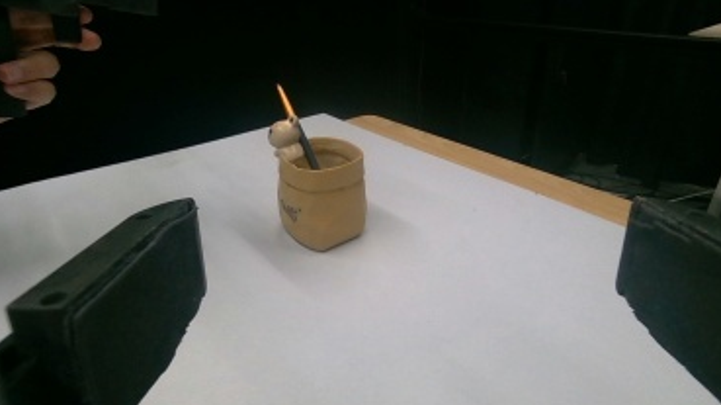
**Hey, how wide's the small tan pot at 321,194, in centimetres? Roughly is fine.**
7 centimetres

